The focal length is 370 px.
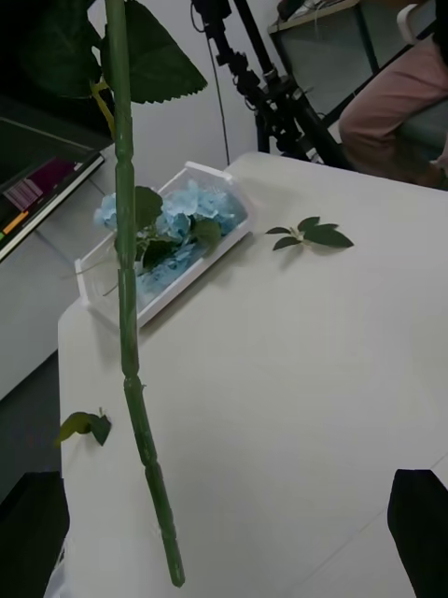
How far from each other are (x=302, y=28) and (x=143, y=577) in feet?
8.47

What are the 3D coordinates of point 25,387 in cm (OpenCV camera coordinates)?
(-140.1, 62.9, 263.6)

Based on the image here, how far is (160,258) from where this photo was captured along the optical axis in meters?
0.75

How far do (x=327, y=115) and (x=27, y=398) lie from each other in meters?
2.83

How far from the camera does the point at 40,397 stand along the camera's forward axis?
241.9 centimetres

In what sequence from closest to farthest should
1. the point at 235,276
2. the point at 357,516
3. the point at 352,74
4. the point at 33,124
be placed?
the point at 33,124 → the point at 357,516 → the point at 235,276 → the point at 352,74

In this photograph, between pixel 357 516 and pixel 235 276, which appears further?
pixel 235 276

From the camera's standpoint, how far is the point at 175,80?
12.5 centimetres

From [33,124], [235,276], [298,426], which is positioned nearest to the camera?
[33,124]

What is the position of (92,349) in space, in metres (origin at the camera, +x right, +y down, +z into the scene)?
(-0.277, 0.109, 0.802)

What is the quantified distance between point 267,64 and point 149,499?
1.09 m

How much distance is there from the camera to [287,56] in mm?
2306

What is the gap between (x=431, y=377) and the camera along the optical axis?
368 mm

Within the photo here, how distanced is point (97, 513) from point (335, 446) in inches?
13.51

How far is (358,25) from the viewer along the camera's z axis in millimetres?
1605

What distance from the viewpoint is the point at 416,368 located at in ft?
1.25

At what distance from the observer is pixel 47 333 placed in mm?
2537

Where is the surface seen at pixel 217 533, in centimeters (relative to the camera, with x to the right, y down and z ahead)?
(-0.1, 24.9, 38.9)

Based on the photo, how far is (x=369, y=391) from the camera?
396 mm

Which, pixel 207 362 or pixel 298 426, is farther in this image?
pixel 207 362

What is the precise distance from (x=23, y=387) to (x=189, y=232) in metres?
2.46

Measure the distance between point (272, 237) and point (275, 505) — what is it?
45.8 centimetres

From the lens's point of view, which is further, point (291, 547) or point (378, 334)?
point (378, 334)
